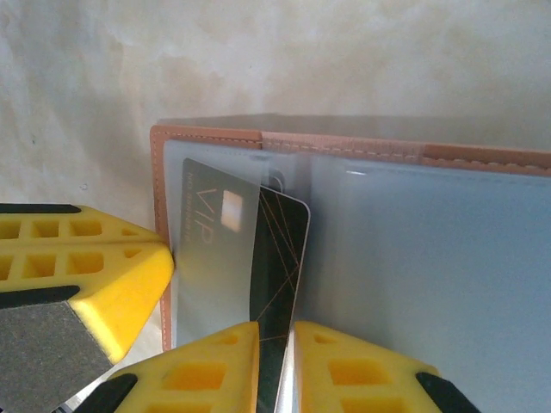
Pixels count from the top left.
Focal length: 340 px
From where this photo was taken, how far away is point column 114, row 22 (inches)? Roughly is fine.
5 in
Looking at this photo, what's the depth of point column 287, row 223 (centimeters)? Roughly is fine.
9 cm
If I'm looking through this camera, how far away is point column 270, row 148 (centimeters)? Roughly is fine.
10 cm
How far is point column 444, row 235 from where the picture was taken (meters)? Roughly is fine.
0.08 m
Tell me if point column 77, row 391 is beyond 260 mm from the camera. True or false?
false
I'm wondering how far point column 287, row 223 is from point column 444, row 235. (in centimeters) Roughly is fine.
4 cm
